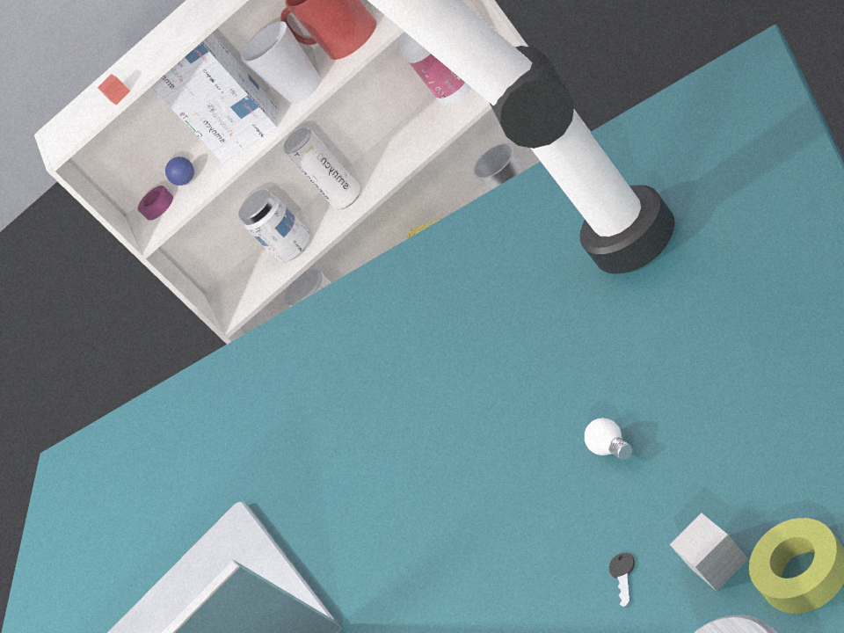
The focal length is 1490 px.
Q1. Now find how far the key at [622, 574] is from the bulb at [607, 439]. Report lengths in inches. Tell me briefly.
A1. Around 4.6 inches.

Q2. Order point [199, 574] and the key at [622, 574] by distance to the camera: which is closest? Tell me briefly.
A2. The key at [622, 574] sits closer.

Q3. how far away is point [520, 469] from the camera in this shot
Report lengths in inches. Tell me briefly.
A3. I'd estimate 48.5 inches.

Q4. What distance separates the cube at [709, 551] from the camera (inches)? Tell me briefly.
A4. 39.9 inches, roughly.

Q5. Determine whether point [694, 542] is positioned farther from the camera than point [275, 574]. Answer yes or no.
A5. No.

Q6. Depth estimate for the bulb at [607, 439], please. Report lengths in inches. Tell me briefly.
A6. Somewhere near 45.6 inches.

